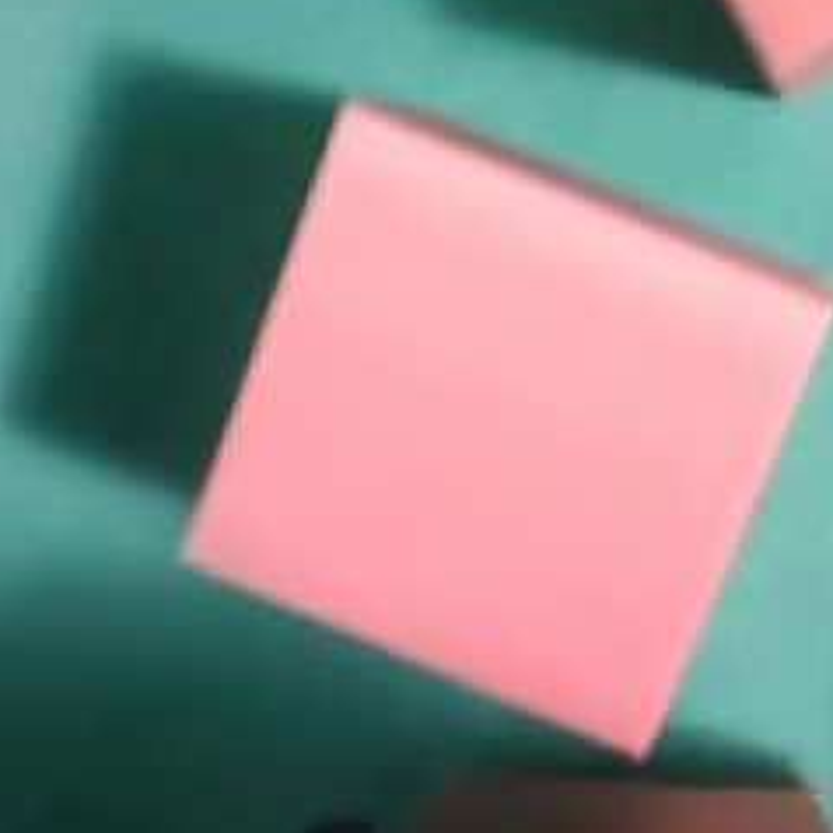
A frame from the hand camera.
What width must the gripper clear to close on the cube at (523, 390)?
30 millimeters.
